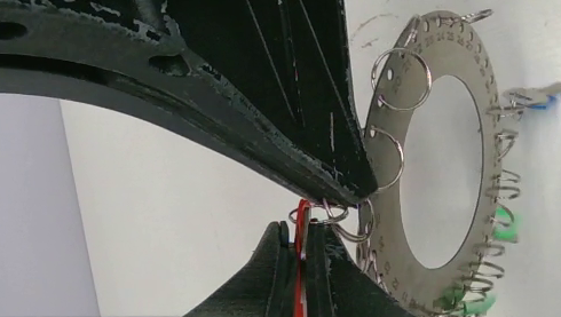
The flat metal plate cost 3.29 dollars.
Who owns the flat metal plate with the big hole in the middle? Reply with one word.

Unknown

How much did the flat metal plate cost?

The flat metal plate cost 3.29 dollars.

Which is further into the scene, the spot at pixel (x=550, y=2) or the spot at pixel (x=243, y=82)?

spot at pixel (x=550, y=2)

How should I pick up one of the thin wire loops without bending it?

Grip it gently, don't pull hard

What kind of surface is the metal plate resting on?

A plain white surface

